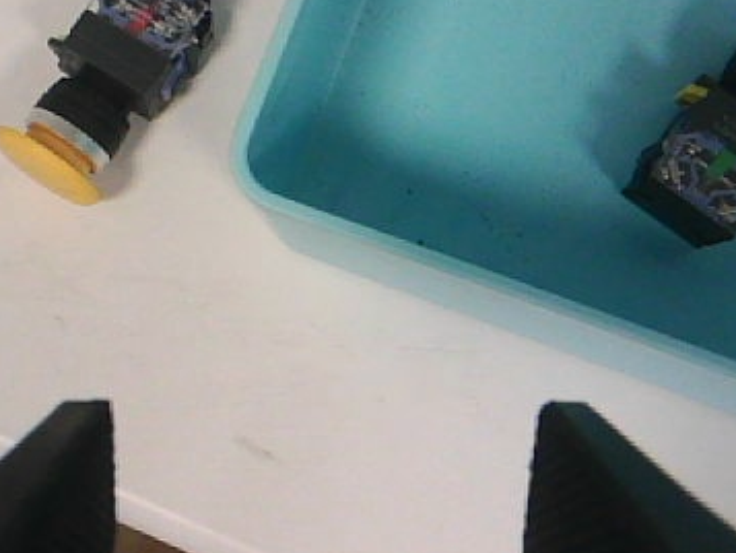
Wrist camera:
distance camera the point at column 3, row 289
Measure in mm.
329 mm

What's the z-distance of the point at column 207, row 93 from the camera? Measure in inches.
13.6 in

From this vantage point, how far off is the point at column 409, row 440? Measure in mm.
335 mm

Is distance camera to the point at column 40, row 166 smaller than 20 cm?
no

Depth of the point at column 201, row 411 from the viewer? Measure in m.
0.330 m

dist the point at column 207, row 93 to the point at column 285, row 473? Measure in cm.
13.0 cm

